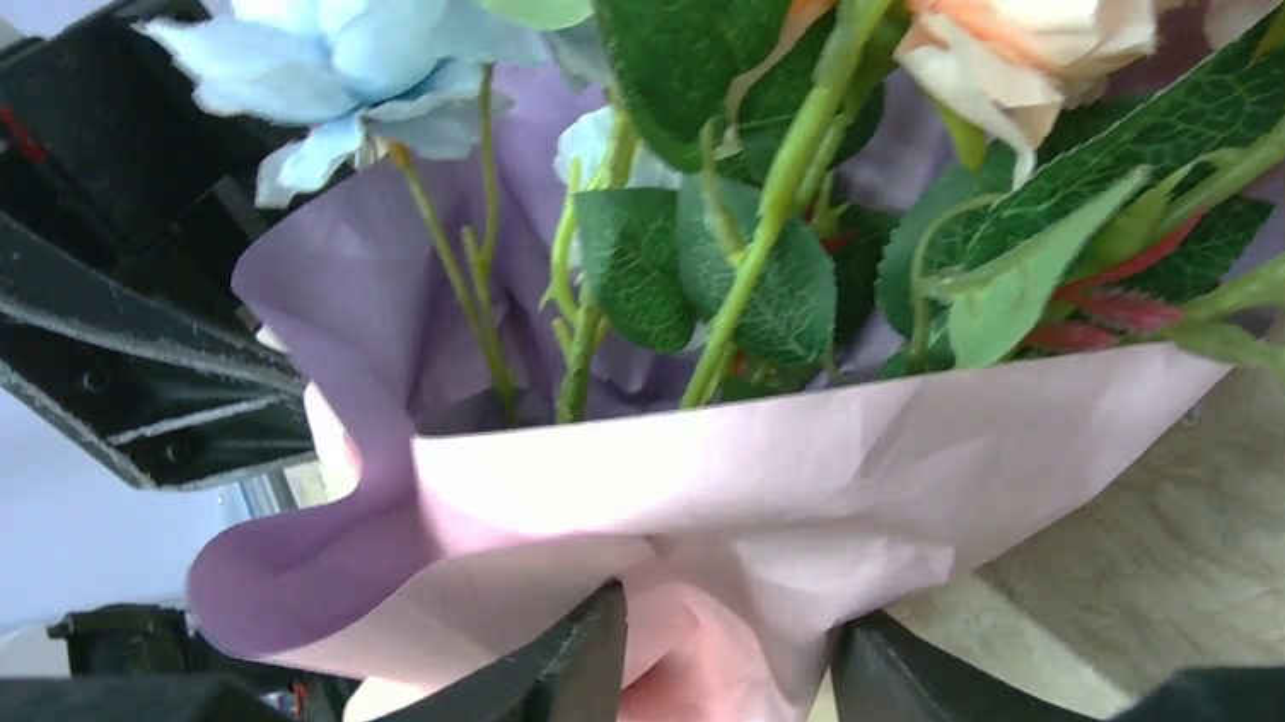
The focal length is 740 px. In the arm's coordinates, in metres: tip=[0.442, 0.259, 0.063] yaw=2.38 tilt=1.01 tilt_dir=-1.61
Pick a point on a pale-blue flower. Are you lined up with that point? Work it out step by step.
Pale-blue flower: pixel (359, 69)
Going straight down, the gripper lands at: (725, 601)
Offset right in the picture ≈ -0.056 m
Offset up in the picture ≈ 0.107 m
Picture right, in the arm's axes = (cos(yaw), sin(yaw)) = (cos(2.38), sin(2.38)) = (-0.724, 0.690)
Picture up, in the arm's axes = (-sin(yaw), cos(yaw)) = (-0.690, -0.724)
Move = offset right * picture right + offset up * picture up = -0.056 * (-0.724, 0.690) + 0.107 * (-0.690, -0.724) = (-0.033, -0.116) m
Goal = tip + move = (0.442, 0.259) + (-0.033, -0.116) = (0.409, 0.143) m
Length of the move = sqrt((-0.033)^2 + (-0.116)^2) = 0.121 m
Lined up (within 0.02 m)? 0.121 >= 0.02, so no
